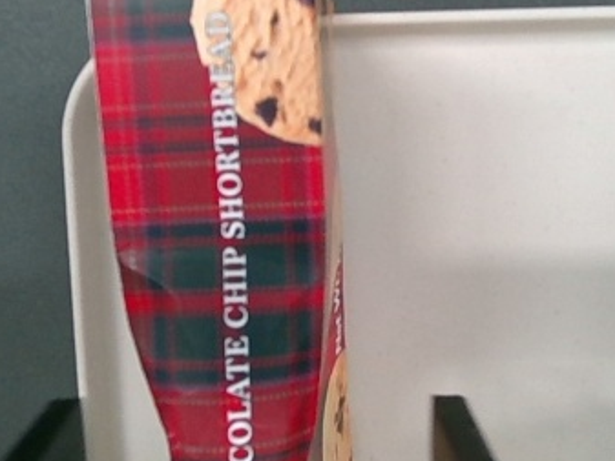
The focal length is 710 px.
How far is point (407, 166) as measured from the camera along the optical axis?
0.214m

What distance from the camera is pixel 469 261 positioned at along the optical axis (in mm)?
217

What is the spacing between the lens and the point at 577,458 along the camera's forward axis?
22.5cm

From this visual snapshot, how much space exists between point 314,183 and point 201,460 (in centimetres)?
5.3

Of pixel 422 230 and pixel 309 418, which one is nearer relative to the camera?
pixel 309 418

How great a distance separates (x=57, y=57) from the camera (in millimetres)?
217

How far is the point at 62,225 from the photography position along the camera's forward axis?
0.225 m

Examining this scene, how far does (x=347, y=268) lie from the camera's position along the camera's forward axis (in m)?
0.219

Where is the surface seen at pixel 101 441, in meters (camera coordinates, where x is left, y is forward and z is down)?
(0.065, 0.228, 0.067)

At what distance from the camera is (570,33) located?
206mm

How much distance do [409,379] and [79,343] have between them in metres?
0.103

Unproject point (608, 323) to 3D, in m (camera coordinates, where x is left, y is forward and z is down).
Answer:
(-0.092, 0.218, 0.028)

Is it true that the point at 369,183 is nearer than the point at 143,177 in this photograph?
No

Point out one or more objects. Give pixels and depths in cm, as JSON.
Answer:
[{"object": "long slim red cookie box", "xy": [229, 319], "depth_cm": 12.4}]

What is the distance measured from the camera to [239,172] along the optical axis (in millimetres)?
120

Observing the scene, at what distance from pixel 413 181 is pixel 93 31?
0.393ft

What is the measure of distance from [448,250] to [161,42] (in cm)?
12.6
